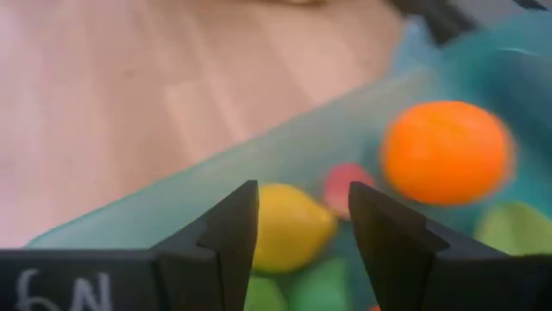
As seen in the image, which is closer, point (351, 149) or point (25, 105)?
point (351, 149)

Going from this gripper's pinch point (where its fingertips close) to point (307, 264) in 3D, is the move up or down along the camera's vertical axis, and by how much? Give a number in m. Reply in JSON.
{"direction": "down", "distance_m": 0.035}

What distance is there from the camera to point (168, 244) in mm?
60

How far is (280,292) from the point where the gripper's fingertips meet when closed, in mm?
50

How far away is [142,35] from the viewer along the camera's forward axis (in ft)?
0.79

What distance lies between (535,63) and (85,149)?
0.28 m

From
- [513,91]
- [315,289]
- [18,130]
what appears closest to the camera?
[315,289]

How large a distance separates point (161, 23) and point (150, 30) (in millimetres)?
12

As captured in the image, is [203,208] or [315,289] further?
[203,208]

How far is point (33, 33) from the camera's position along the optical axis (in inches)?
10.14

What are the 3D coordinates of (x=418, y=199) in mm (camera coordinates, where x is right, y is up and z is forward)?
(73, -24, 140)

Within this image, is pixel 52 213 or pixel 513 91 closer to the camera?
pixel 513 91

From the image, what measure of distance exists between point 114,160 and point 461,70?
0.23 meters

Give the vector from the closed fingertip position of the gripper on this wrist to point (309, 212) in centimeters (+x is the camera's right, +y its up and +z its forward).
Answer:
(0.5, -0.8, 1.6)

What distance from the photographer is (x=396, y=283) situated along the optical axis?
0.242 ft

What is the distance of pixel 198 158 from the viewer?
0.621ft

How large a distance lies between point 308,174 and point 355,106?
6.0 centimetres

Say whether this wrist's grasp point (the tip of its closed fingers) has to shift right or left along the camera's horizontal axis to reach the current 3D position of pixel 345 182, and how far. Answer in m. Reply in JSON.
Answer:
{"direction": "right", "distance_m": 0.024}

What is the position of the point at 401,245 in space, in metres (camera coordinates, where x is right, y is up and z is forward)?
(0.033, -0.024, 0.071)

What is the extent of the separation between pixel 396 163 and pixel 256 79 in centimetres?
12.0

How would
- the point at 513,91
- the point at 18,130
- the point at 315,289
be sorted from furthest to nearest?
the point at 18,130, the point at 513,91, the point at 315,289

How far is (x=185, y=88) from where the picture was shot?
0.21 meters

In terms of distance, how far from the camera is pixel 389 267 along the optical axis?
0.08 metres

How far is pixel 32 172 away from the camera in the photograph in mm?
198

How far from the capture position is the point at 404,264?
7.0 centimetres

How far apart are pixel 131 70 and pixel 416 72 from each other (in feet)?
0.71

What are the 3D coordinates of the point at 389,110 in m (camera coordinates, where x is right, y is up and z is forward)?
(0.077, 0.029, 0.185)
